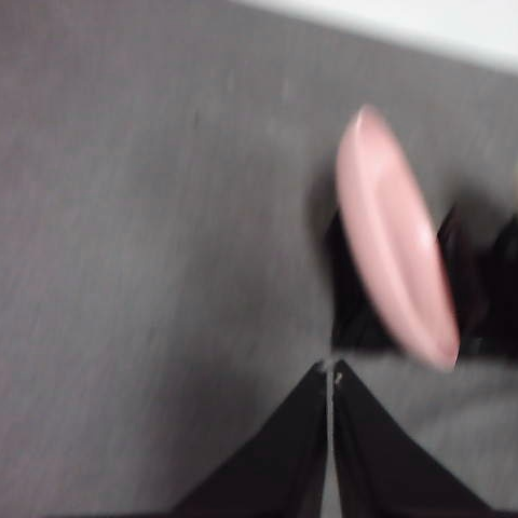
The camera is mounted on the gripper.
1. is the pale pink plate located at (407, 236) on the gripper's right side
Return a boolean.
true
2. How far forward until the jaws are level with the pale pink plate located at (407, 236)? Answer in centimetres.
23.0
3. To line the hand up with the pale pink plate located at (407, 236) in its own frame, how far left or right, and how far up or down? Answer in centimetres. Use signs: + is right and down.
[5.4, 3.7]
